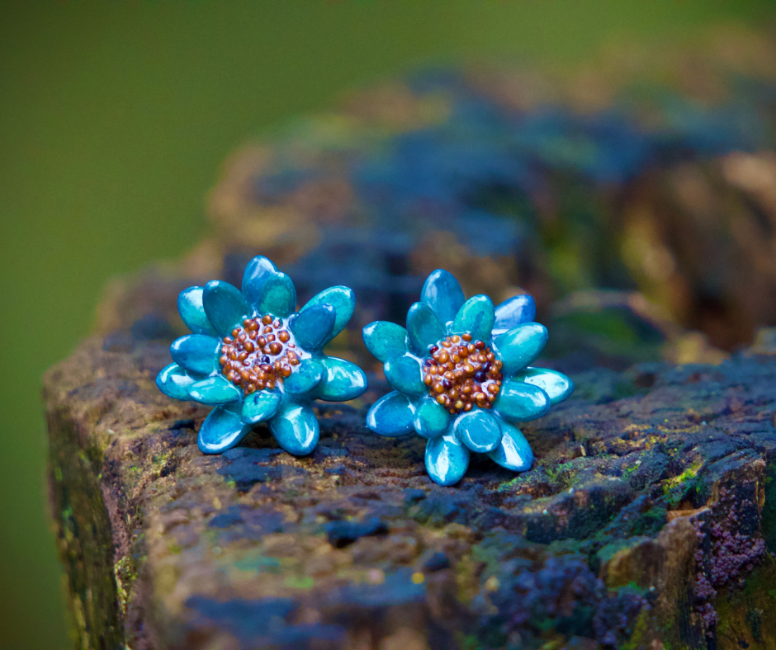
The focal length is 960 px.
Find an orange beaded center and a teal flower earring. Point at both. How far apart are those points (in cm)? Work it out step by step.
Orange beaded center: at (259, 354), depth ≈ 7.1 cm
Teal flower earring: at (464, 378), depth ≈ 7.0 cm
Offset in the image plane ≈ 1.5 cm
Depth offset = 7.1 − 7.0 = 0.1 cm
Distance = √(offset in the image plane² + depth offset²) = √(1.5² + 0.1²) = 1.5 cm
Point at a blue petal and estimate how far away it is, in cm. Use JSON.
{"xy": [442, 294], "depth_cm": 7.2}
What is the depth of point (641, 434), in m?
0.074
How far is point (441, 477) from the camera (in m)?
0.069
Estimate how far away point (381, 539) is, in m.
0.062
